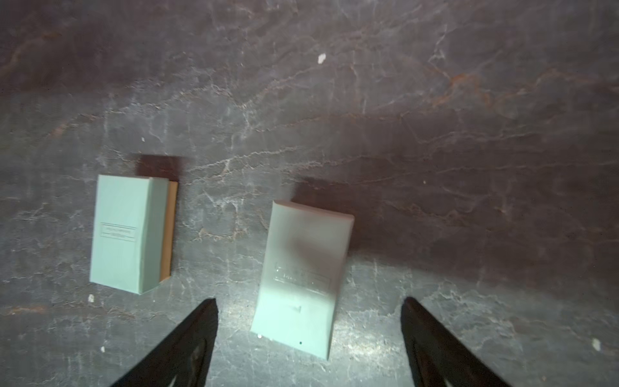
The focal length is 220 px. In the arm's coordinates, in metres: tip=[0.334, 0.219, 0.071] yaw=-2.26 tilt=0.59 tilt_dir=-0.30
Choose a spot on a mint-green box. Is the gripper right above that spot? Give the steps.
Mint-green box: at (130, 207)
Going straight down, the gripper lands at: (320, 285)
Gap right in the image: about -0.141 m
Gap up in the image: about 0.042 m
Image right, in the arm's axes = (cos(yaw), sin(yaw)) = (cos(-2.26), sin(-2.26)) = (-0.636, -0.772)
Image up, in the arm's axes = (-sin(yaw), cos(yaw)) = (0.772, -0.636)
Move = gap right * image right + gap up * image up = -0.141 * (-0.636, -0.772) + 0.042 * (0.772, -0.636) = (0.122, 0.082) m
Goal = tip + move = (0.334, 0.219) + (0.122, 0.082) = (0.456, 0.301) m
Distance to move = sqrt(0.122^2 + 0.082^2) = 0.147 m
Lined up (within 0.02 m)? 0.147 >= 0.02, so no
